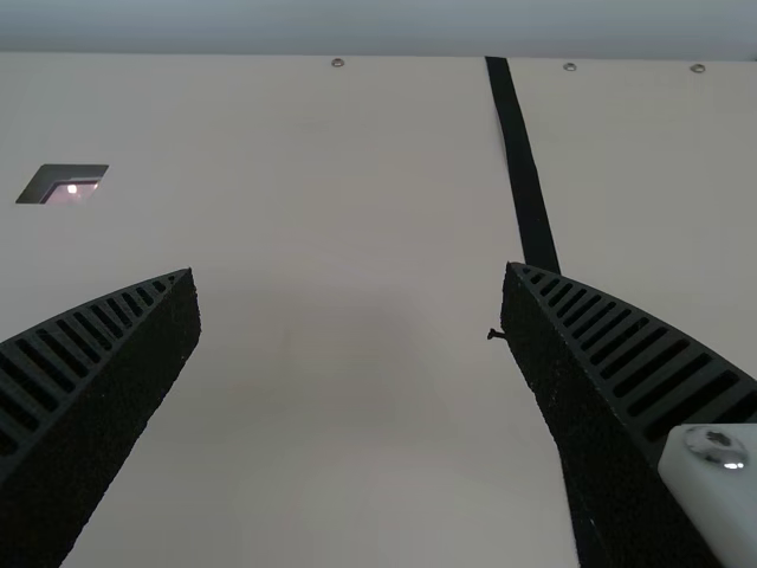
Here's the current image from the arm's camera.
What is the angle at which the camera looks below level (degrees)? 53 degrees.
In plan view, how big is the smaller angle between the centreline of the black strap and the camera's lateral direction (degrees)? 88 degrees.
